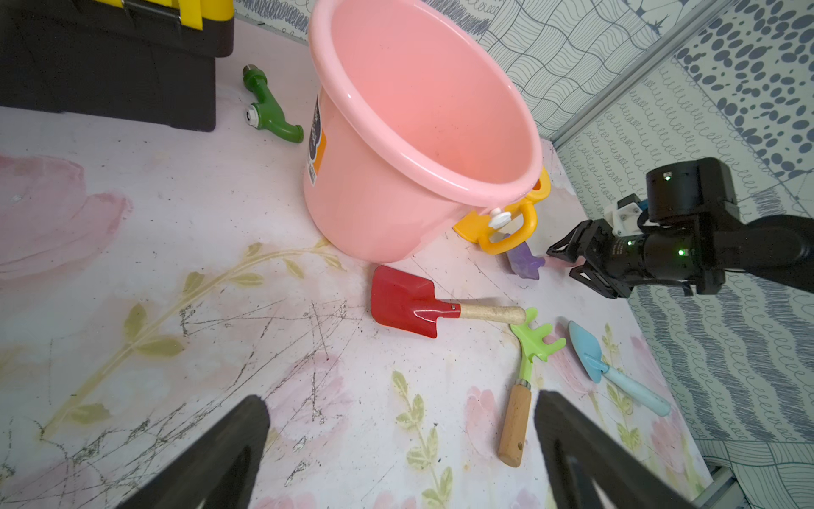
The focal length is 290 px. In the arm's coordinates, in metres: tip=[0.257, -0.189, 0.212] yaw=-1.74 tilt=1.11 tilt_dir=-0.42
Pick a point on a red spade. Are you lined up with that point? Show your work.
Red spade: pixel (403, 302)
Spot straight below the gripper: (299, 434)
Gap right in the image ≈ 0.093 m
Gap up in the image ≈ 0.125 m
Image right, in the arm's axes = (cos(yaw), sin(yaw)) = (cos(-1.74), sin(-1.74)) = (-0.168, -0.986)
Image up, in the arm's axes = (-sin(yaw), cos(yaw)) = (0.986, -0.168)
Move = gap right × image right + gap up × image up = 0.093 × (-0.168, -0.986) + 0.125 × (0.986, -0.168) = (0.108, -0.113) m
New position = tip + move = (0.257, -0.189) + (0.108, -0.113) = (0.365, -0.302) m
Distance to move = √(0.108² + (-0.113)²) = 0.156 m
Lined up (within 0.02 m)? 0.156 ≥ 0.02, so no
